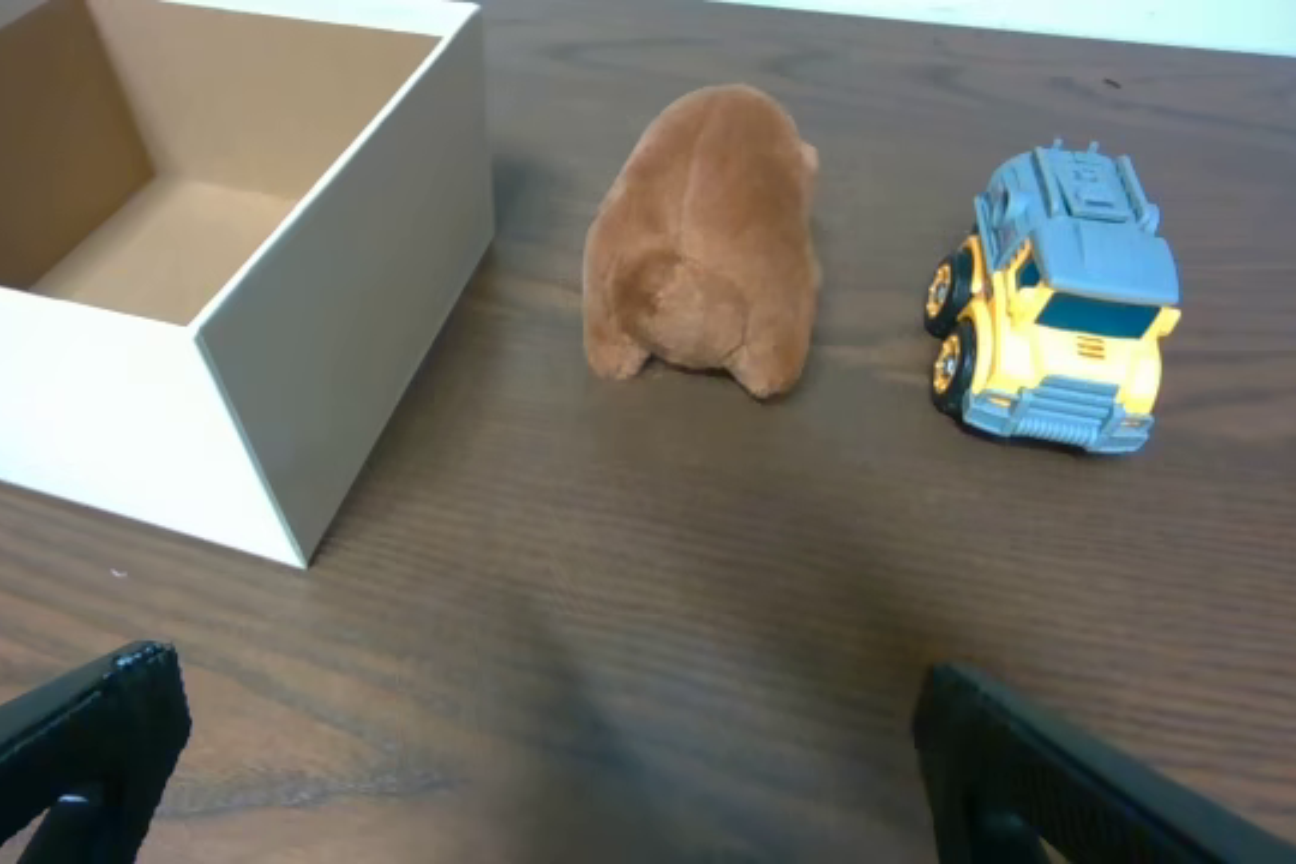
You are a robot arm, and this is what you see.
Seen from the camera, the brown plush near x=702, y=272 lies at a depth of 0.252 m.
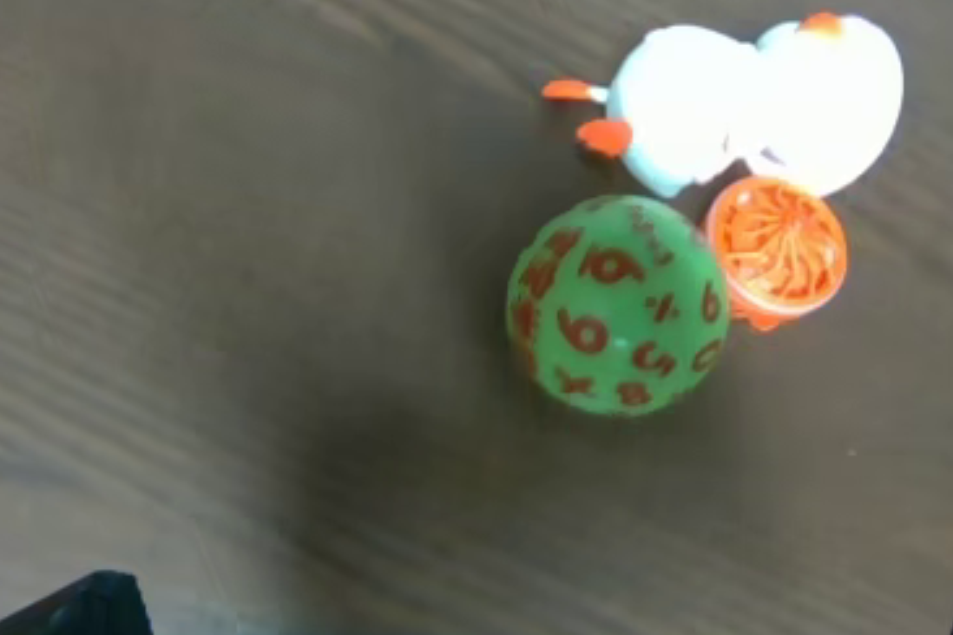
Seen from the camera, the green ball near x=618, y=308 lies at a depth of 0.228 m.
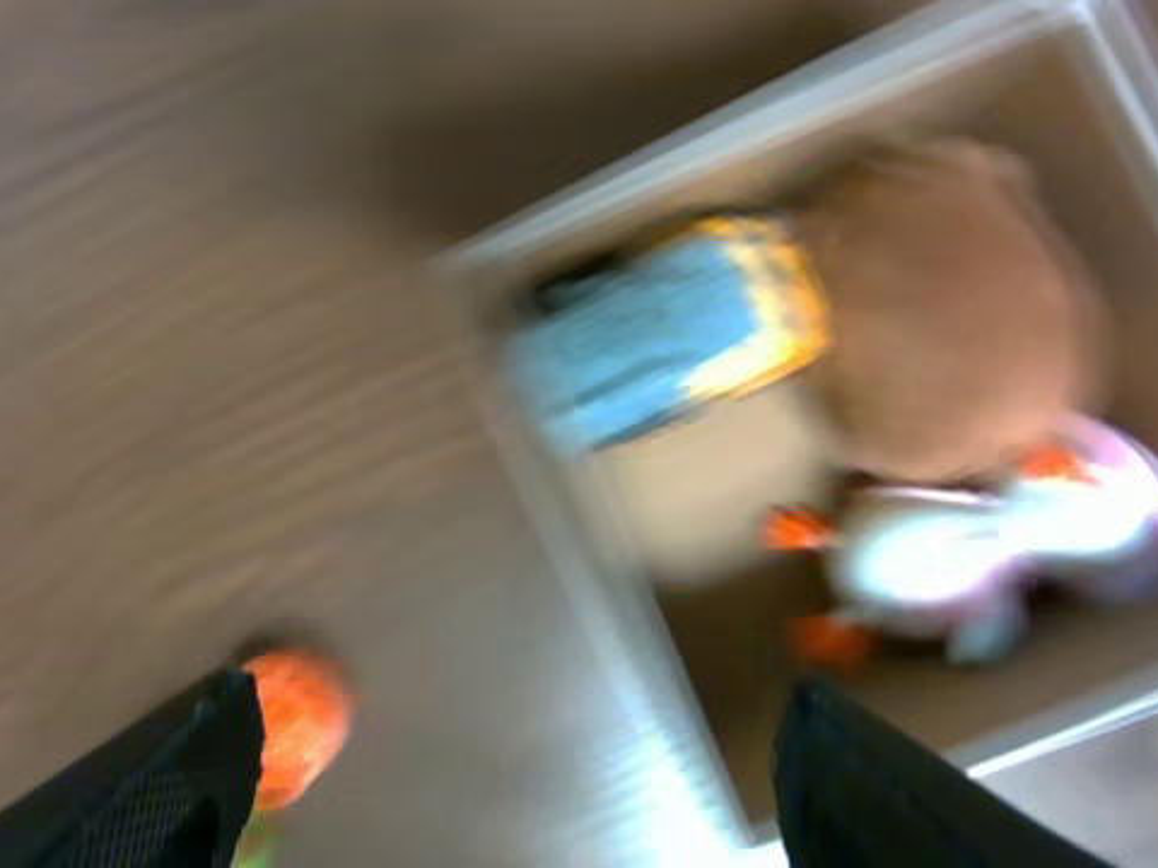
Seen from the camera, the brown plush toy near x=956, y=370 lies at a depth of 0.222 m.
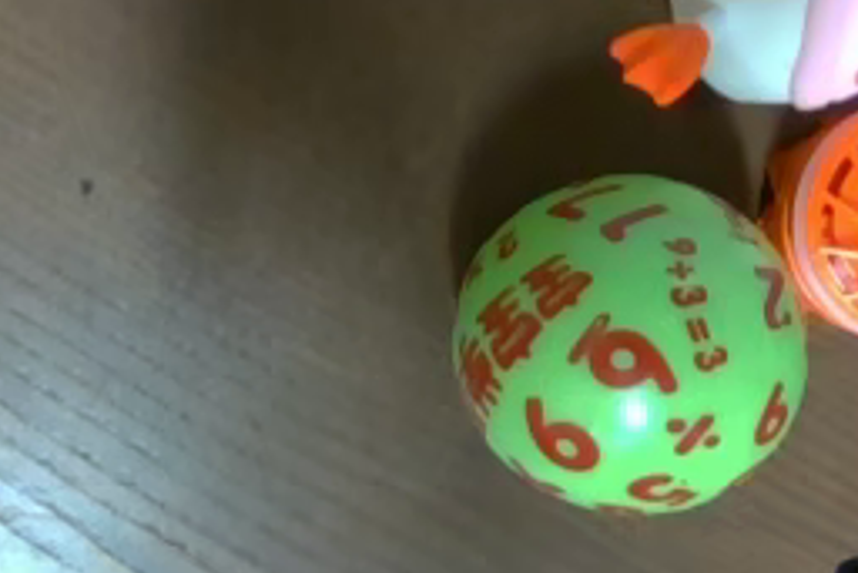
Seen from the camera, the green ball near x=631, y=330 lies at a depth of 0.186 m.
